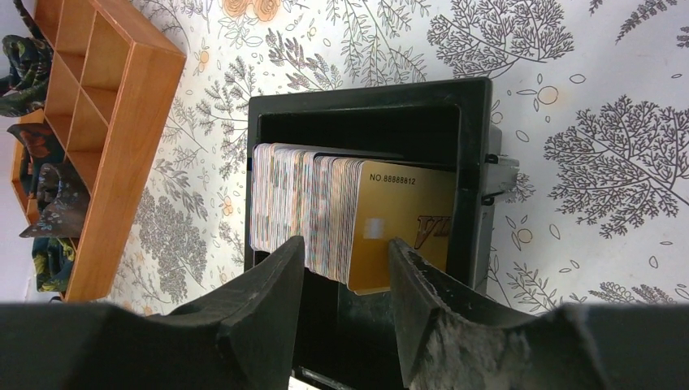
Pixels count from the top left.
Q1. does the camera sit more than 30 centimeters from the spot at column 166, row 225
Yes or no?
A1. yes

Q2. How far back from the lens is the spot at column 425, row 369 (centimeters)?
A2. about 7.2 centimeters

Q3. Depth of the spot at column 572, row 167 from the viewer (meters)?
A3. about 0.171 meters

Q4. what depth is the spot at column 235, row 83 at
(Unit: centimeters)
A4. about 30.4 centimeters

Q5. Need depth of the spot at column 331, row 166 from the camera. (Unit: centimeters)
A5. about 15.0 centimeters

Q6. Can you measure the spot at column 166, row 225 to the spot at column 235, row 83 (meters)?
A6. about 0.180 meters

